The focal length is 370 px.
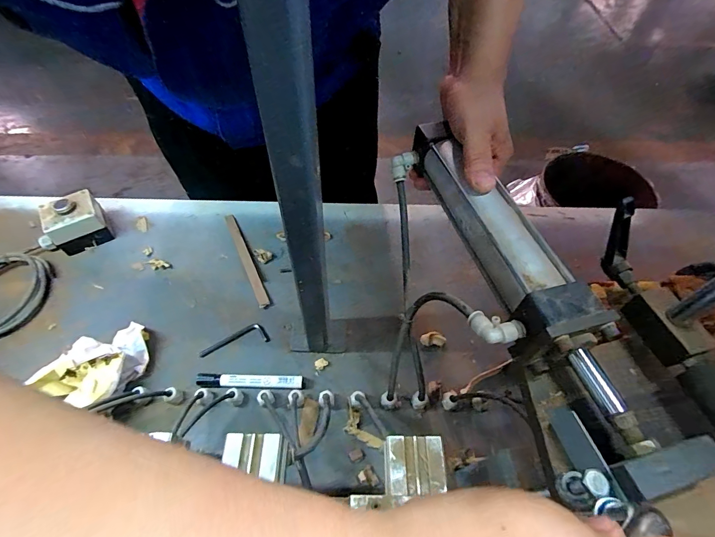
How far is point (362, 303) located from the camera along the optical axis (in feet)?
1.906

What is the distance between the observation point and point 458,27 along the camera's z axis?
0.348m

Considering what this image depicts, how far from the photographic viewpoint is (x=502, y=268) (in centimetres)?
29.7

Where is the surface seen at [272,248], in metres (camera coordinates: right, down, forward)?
(-0.148, -0.035, 0.637)

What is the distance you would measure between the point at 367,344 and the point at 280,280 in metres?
0.176

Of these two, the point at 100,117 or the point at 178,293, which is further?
the point at 100,117

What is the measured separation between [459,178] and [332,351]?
297 millimetres

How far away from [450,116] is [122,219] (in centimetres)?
60.2

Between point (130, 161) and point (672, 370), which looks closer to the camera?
point (672, 370)

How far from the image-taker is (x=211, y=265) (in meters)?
0.605

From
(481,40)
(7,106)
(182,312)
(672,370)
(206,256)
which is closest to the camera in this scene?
(672,370)

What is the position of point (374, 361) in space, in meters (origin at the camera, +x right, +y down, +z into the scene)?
(0.023, 0.131, 0.516)

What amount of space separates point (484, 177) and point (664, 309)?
0.166 metres

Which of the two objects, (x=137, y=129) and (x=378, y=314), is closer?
(x=378, y=314)

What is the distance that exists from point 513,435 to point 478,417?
1.74 inches

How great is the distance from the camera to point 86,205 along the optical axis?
0.597 m

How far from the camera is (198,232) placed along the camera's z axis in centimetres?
65.6

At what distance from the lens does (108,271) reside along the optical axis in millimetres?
571

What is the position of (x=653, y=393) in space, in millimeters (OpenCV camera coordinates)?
(221, 93, 277)

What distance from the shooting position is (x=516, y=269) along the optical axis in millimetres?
285

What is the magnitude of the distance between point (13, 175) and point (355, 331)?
1754 millimetres

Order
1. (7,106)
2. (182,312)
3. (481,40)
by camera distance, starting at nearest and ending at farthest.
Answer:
1. (481,40)
2. (182,312)
3. (7,106)

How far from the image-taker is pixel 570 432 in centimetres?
25.7
